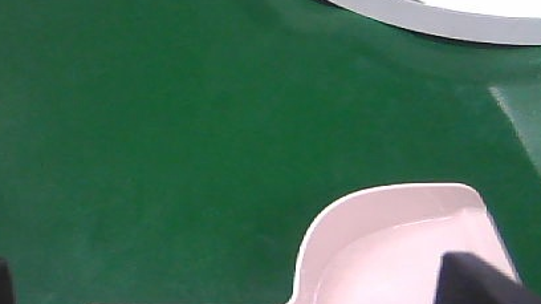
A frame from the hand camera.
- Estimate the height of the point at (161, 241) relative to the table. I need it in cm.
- 0.0 cm
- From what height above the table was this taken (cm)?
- 40.1 cm
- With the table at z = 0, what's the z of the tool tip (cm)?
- 29.1 cm
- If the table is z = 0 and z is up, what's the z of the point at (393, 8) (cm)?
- 2.3 cm
